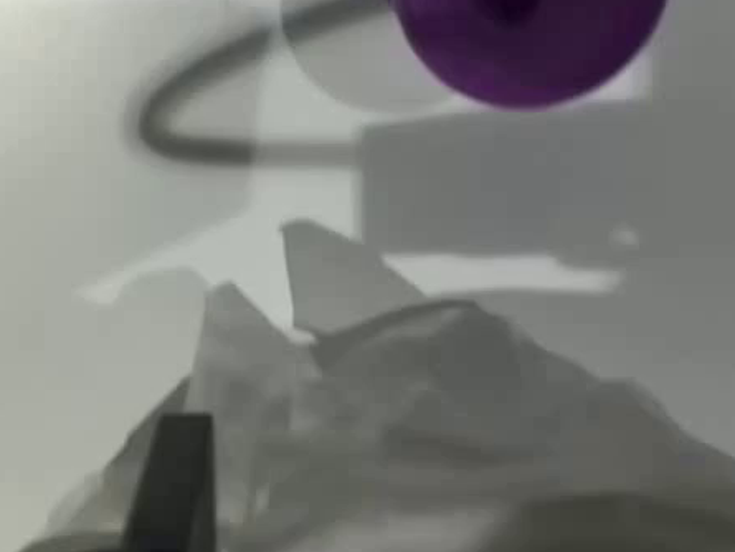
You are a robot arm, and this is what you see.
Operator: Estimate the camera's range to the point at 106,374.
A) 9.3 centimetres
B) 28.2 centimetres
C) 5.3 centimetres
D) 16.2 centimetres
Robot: B) 28.2 centimetres
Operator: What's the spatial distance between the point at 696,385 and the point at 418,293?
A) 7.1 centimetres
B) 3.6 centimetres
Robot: A) 7.1 centimetres
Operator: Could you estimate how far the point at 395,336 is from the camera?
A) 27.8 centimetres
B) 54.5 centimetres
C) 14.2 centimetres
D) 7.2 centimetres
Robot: A) 27.8 centimetres
